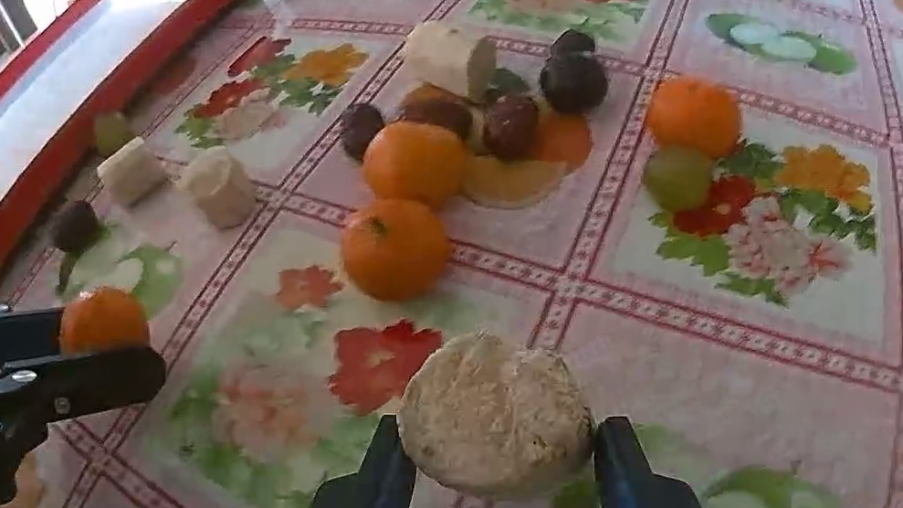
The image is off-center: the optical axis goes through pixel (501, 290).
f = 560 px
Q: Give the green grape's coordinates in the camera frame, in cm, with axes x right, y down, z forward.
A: [6.1, -3.8, 18.3]
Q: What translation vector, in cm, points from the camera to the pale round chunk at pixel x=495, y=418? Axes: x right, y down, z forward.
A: [-0.1, 2.5, 10.7]
